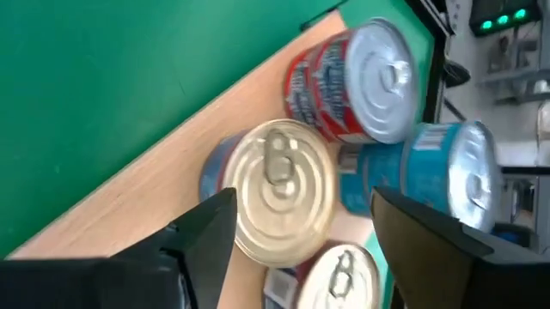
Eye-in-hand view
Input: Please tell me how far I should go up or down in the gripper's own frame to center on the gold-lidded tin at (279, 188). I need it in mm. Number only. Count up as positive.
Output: -25
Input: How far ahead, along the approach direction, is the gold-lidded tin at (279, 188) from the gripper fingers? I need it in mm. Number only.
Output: 61
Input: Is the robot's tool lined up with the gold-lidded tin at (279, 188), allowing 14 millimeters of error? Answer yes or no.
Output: no
